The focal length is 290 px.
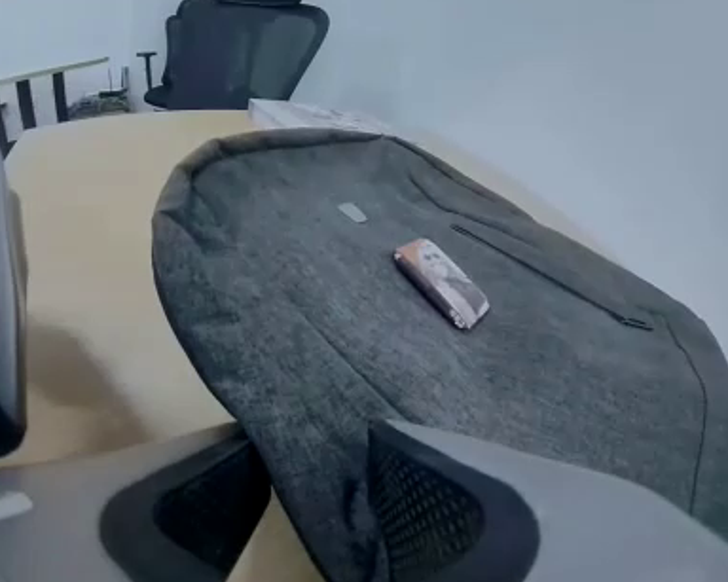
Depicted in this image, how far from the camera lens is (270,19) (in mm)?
598

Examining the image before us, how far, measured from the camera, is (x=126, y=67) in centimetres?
139.6

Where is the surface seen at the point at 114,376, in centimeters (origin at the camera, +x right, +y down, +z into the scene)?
(-12.2, 4.4, 10.7)

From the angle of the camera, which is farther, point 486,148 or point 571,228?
point 486,148

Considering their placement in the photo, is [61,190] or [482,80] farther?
[482,80]

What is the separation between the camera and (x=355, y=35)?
2.964 feet

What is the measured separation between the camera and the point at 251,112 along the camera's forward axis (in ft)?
1.355

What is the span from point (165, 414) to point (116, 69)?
2.863 m

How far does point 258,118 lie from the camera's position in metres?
0.398

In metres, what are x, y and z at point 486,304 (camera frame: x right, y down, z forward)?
(0.082, 0.009, 0.189)

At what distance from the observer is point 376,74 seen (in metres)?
0.920

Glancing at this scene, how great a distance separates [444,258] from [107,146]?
0.411m

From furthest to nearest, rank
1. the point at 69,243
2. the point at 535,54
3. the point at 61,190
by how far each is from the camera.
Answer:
the point at 535,54
the point at 61,190
the point at 69,243

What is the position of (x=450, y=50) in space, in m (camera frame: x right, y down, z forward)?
(0.282, -0.713, 0.701)

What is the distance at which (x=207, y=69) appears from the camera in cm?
70.8

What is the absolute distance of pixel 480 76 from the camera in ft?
2.225

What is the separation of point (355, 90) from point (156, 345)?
4.007 ft

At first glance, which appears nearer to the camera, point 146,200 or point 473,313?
point 473,313

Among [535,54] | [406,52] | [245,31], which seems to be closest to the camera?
[535,54]

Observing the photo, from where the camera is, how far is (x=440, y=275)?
187mm

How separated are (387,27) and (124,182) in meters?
1.071

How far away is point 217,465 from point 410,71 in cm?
110.6
